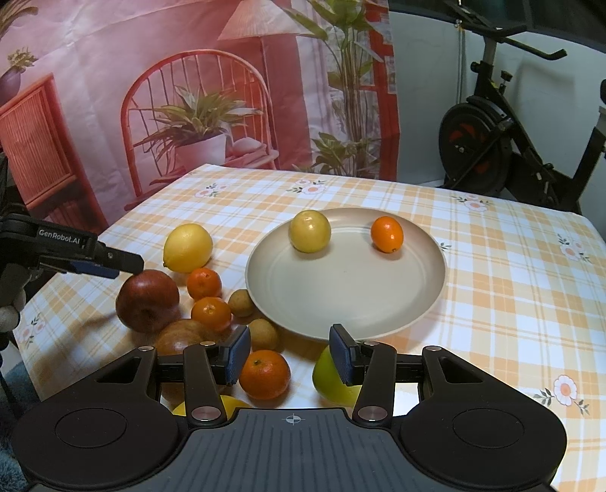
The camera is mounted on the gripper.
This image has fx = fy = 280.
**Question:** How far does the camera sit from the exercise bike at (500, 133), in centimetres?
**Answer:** 81.9

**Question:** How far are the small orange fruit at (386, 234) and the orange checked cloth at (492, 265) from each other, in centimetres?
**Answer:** 13.4

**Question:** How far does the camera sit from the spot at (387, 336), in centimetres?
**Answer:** 22.1

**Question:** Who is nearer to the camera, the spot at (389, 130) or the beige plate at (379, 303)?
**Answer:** beige plate at (379, 303)

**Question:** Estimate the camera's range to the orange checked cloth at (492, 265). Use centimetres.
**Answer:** 25.9

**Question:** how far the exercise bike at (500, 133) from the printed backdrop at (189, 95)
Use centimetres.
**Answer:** 114.0

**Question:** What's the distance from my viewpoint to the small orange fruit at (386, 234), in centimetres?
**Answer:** 28.3

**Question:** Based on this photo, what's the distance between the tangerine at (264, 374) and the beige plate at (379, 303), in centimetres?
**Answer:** 12.5

